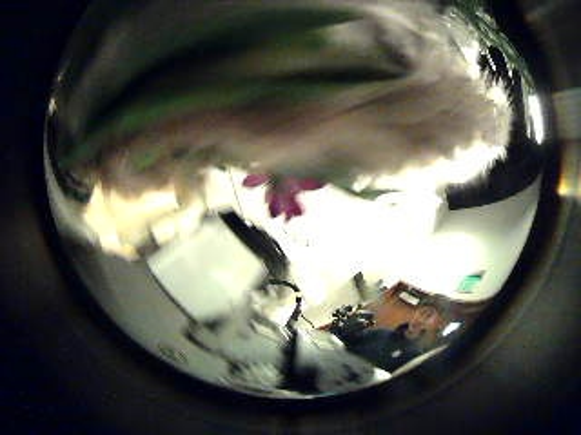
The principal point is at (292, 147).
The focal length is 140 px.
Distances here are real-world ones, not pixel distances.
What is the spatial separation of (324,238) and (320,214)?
0.694ft

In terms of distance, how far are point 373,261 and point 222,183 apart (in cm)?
160.4

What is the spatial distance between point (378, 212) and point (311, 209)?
63.8cm

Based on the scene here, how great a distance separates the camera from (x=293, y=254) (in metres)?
0.96

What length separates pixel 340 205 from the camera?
1106 mm

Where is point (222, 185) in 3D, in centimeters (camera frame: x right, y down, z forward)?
(-66.6, 37.0, 118.9)

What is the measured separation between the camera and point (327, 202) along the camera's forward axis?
1125mm

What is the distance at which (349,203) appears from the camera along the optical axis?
3.622ft

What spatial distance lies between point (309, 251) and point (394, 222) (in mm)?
855

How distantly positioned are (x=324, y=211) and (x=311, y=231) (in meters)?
0.20

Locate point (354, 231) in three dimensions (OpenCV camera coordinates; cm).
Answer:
(54.8, 74.2, 102.1)

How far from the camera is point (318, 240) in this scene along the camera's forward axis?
101.1 centimetres

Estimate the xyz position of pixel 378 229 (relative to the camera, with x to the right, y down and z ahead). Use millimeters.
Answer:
(791, 760, 1007)

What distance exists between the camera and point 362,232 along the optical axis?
3.313 ft

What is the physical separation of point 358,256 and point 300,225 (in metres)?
0.62

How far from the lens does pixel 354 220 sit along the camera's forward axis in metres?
1.05

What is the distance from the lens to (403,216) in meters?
1.02

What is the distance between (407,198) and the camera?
1067mm
